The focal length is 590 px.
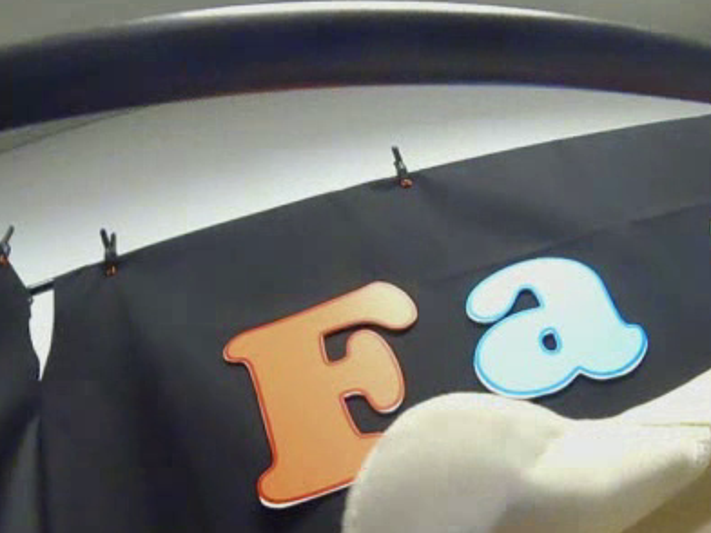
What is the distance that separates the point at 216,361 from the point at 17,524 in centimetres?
38.9

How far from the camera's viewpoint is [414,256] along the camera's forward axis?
850mm

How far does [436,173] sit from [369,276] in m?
0.283

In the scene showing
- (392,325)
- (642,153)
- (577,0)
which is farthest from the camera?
(577,0)

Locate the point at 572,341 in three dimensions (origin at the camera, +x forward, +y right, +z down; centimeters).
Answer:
(67.8, 26.9, 9.9)

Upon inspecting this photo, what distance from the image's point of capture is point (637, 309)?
0.688 metres

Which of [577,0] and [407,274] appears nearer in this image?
[407,274]

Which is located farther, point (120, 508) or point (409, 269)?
point (409, 269)

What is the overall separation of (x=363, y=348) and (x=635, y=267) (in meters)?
0.398

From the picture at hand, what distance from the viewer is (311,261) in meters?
0.888

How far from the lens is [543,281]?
2.471 ft

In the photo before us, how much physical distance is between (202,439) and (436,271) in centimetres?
41.8

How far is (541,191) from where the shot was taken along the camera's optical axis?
90.0 centimetres

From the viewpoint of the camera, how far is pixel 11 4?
4.057 feet

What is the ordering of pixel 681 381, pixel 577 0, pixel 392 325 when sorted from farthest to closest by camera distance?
1. pixel 577 0
2. pixel 392 325
3. pixel 681 381

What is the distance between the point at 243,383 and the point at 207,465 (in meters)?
0.135

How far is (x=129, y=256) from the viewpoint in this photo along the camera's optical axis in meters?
0.997

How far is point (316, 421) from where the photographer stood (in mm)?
690

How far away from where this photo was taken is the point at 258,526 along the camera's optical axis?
2.028ft

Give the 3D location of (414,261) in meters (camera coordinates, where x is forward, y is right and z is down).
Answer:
(0.844, 0.086, -0.009)

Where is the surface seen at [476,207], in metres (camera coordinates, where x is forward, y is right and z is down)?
(0.903, 0.190, -0.109)

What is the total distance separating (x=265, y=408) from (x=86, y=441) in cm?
28.4

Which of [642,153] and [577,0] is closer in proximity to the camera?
[642,153]
